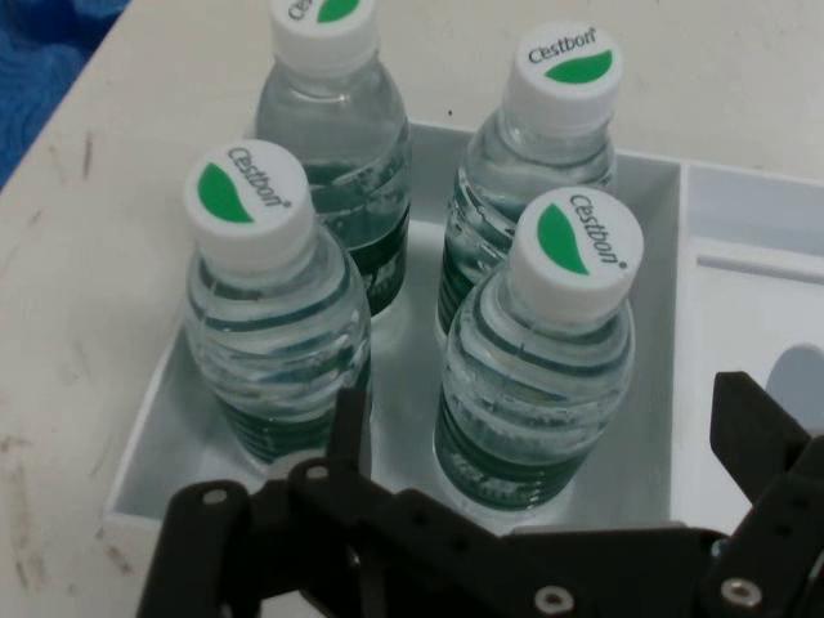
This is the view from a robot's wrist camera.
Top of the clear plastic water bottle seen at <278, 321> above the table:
19 centimeters.
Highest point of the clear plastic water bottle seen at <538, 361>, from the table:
19 centimeters.
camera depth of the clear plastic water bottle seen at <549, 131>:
23 centimeters.
